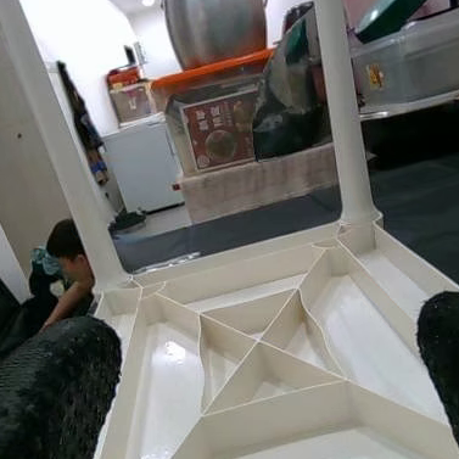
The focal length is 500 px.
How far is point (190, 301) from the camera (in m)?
0.586
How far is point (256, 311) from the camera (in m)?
0.477
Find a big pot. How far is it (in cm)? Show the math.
Pixel: (213, 29)
Endpoints: (169, 32), (266, 32)
Span in pixels = 266 - 169 = 97 px
Actual span: about 25.7 cm
Distance from the camera = focal length * actual span / span in pixels = 500 * 25.7 / 97 = 132.5 cm
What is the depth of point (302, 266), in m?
0.578
